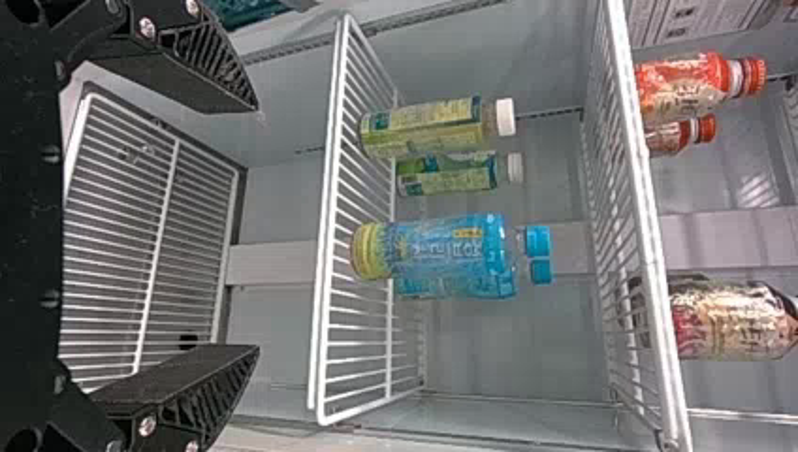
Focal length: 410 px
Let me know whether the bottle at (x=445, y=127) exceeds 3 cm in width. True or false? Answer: True
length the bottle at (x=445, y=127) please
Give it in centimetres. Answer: 17.5 cm
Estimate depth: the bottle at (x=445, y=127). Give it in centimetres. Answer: 45.2 cm
